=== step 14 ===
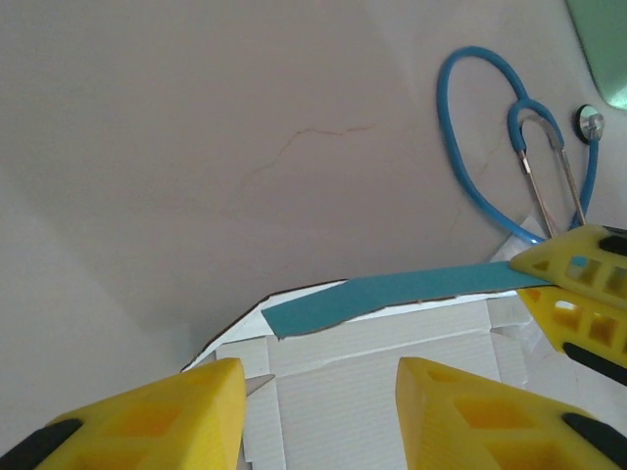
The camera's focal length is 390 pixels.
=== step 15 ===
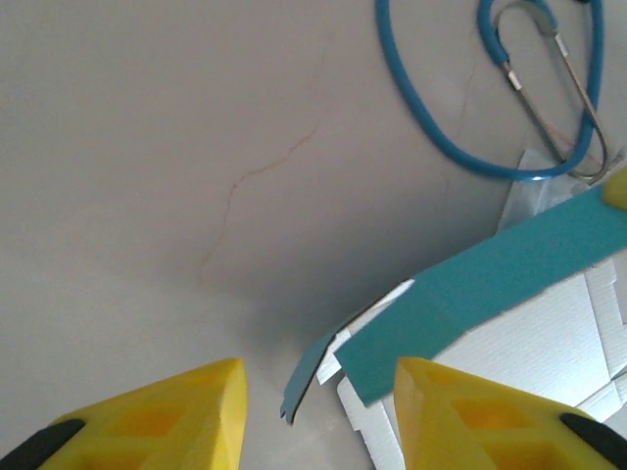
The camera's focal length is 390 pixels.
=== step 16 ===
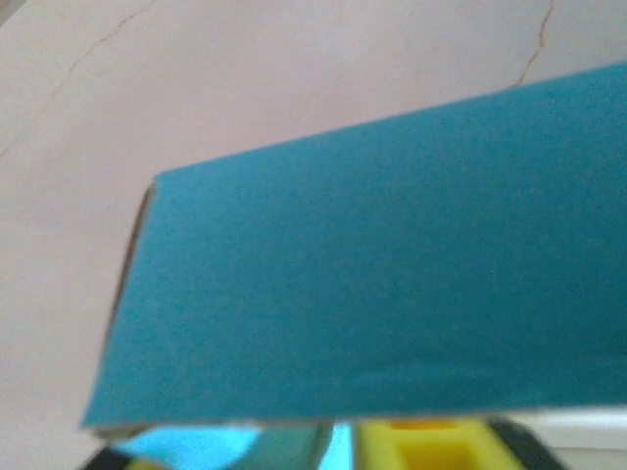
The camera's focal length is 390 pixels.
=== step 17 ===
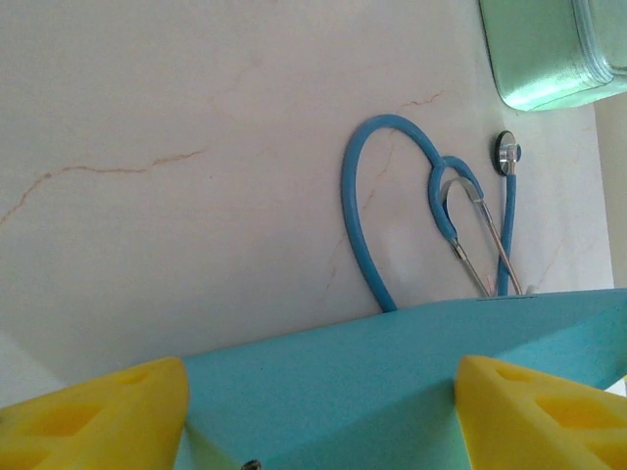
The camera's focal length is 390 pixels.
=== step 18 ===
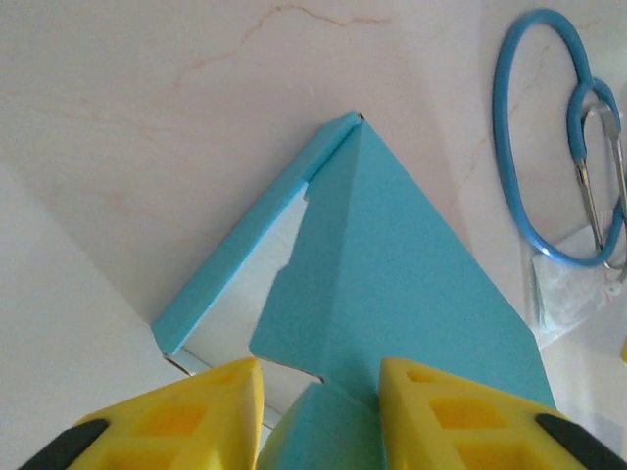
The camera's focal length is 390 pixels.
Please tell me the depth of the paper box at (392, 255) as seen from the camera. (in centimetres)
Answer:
14.4
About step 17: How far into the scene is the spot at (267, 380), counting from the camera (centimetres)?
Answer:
11.5
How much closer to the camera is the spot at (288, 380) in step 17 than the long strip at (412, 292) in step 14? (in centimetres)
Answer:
2.6
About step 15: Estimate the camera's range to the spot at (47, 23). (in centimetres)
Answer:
22.1
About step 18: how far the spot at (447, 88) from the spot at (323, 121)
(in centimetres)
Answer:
9.5
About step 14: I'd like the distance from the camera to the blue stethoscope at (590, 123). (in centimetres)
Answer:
42.7
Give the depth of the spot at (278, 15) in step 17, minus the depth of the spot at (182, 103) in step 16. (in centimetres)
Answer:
5.3
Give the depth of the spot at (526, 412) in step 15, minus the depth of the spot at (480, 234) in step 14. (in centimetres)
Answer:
-27.8
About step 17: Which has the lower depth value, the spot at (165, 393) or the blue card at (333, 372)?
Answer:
spot at (165, 393)
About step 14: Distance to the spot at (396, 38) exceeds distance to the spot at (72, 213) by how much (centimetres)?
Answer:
12.9
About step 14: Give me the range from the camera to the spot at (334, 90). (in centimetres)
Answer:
31.8
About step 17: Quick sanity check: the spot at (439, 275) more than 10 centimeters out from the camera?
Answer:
yes
